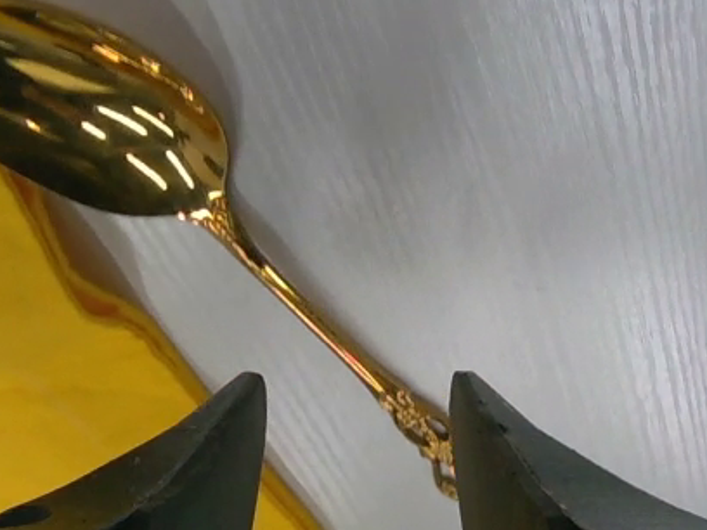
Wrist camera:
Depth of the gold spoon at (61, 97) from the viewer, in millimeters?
120 millimeters.
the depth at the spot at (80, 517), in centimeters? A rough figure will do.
7 centimeters.
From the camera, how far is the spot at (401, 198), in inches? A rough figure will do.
6 inches.
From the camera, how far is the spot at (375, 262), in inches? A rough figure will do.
7 inches.
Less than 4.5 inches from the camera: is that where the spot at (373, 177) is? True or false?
False.
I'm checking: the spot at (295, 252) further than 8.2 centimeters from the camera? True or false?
True.
